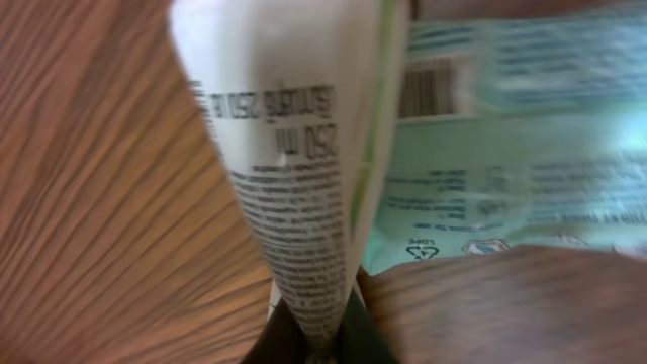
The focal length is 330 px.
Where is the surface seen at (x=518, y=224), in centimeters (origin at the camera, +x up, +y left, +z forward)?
(-1.4, -6.3, 10.3)

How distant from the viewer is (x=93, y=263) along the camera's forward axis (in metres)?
0.172

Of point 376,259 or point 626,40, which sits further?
point 376,259

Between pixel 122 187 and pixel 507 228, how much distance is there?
158 millimetres

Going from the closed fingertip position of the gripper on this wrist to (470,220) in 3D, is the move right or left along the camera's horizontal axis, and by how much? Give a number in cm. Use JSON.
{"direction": "right", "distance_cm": 4.9}

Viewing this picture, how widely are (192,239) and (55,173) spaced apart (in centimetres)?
7.7

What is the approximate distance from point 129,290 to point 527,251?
186 mm

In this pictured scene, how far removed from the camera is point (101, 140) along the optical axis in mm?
143

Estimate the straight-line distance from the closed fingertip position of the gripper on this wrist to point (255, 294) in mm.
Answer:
66

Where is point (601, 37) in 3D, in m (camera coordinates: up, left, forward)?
(0.038, -0.074, 0.086)

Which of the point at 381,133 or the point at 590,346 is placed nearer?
the point at 381,133

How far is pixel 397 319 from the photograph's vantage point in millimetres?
136

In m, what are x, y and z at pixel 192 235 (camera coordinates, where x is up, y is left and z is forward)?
(-0.025, 0.058, 0.148)

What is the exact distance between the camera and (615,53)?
8.6 cm

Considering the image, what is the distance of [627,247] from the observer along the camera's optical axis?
0.098 metres

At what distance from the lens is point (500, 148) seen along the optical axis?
0.098 meters

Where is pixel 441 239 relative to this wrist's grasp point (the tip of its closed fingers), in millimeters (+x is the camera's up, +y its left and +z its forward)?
(15, -42, 19)

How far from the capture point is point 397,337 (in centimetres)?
13.9

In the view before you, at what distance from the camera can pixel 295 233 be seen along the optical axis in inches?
2.40

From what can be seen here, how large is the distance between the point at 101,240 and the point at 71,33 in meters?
0.096

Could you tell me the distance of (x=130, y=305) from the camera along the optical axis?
17.6 cm

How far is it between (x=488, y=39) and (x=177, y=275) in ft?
0.527

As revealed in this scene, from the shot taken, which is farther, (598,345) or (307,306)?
(598,345)

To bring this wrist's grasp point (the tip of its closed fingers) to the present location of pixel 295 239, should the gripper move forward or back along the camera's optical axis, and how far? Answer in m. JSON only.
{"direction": "back", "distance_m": 0.033}

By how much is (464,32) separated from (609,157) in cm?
5.4

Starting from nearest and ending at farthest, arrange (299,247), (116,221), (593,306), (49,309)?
1. (299,247)
2. (593,306)
3. (116,221)
4. (49,309)

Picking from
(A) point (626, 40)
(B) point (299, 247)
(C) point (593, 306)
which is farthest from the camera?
(C) point (593, 306)
